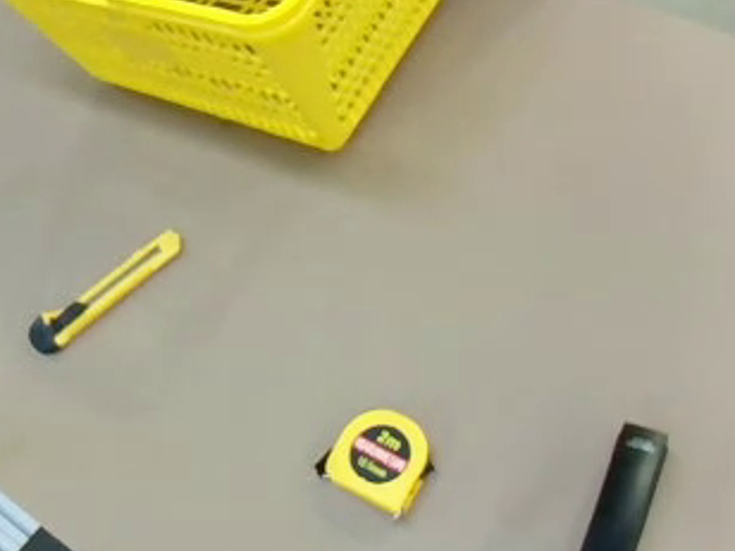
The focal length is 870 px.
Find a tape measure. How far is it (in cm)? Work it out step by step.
Location: (380, 456)
Endpoints: (342, 433), (422, 480)
Apparent size = sqrt((422 - 342)**2 + (480 - 433)**2) = 93 px
True size ~ 6.0 cm
Distance = focal length * true size / apparent size = 870 * 6.0 / 93 = 56.1 cm
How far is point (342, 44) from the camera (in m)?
0.568
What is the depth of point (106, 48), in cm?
66.1
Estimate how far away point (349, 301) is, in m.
0.608
